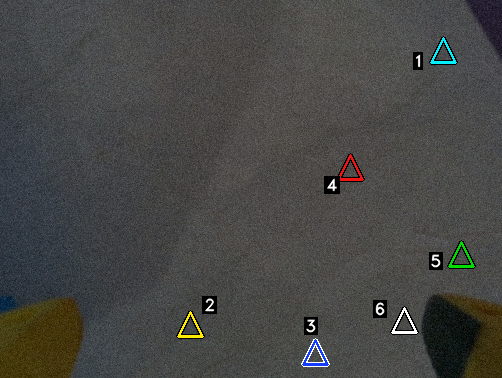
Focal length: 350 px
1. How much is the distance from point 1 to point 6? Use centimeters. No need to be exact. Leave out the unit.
17
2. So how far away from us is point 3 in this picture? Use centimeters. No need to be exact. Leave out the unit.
17
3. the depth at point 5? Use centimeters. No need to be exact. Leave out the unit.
19
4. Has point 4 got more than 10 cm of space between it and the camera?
Yes
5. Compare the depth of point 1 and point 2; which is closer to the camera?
point 2
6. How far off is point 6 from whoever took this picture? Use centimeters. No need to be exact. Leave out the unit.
18
